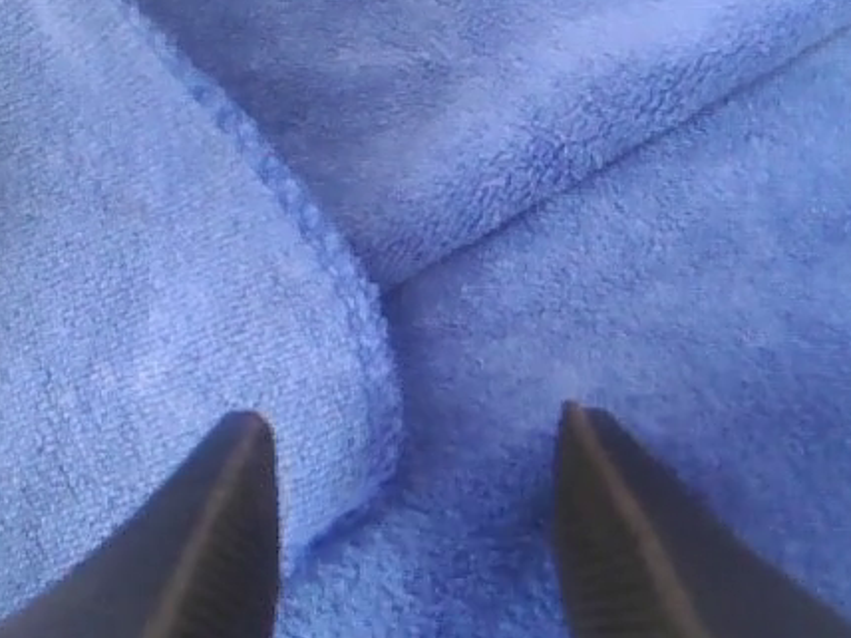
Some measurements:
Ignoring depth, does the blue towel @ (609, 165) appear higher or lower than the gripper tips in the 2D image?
higher
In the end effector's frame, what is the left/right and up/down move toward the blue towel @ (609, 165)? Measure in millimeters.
right: 28 mm / up: 31 mm
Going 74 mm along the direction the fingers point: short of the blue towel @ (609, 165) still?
no
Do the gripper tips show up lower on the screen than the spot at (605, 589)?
no
